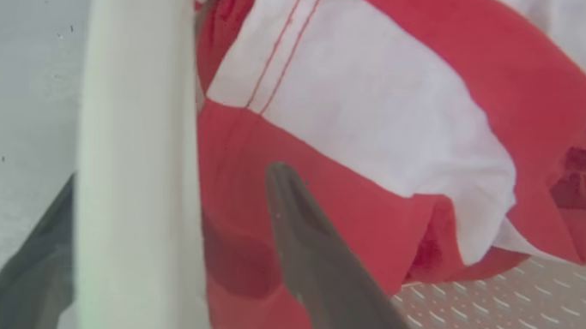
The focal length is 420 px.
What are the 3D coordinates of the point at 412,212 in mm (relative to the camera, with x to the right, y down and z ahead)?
(40, 16, 159)

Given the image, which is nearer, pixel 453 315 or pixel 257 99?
pixel 257 99

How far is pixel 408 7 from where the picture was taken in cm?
13.8

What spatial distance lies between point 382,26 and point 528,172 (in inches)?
3.10

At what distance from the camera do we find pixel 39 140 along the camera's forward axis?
166 mm

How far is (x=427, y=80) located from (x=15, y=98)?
0.162 meters

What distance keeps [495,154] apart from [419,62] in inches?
1.76

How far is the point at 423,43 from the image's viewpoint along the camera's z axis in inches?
5.59

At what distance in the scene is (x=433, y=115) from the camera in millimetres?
148

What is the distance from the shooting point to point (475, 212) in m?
0.177

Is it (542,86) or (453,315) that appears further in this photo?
(453,315)

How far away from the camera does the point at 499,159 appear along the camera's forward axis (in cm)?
16.4

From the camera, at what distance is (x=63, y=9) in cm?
16.5

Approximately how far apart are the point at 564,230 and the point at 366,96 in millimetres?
113

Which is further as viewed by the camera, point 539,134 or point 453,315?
point 453,315

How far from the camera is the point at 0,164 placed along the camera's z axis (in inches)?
6.34

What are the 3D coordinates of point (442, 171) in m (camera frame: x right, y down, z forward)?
(0.049, 0.002, 0.157)

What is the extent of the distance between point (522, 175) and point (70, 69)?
18.3 cm

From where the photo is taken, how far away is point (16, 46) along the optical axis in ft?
0.523

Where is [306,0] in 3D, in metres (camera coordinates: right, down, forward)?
(0.004, -0.050, 0.131)

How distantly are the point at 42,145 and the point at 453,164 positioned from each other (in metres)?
0.162
